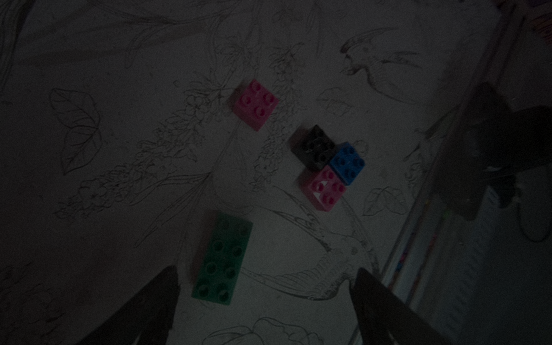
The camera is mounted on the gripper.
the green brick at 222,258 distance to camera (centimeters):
16.1
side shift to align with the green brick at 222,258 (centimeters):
left: 3.7
